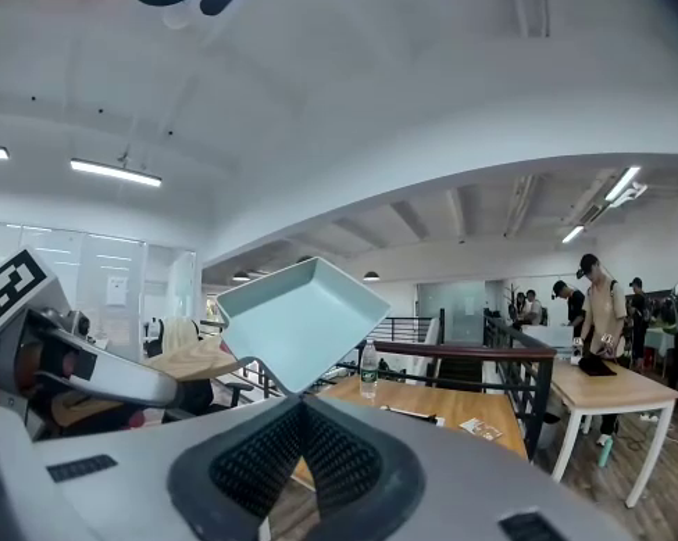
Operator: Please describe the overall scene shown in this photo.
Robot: The photo shows a bright indoor workspace with white walls, a white ceiling and wooden tables, seen through a wide-angle lens. In the foreground, dark gripper fingers are positioned at a pale green, shallow, square-sided container. Several people are visible on the right, beyond a dark railing.
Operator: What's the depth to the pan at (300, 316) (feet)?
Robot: Somewhere near 0.9 feet.
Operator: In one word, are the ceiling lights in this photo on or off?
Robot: On
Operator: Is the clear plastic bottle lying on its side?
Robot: No, it is upright.
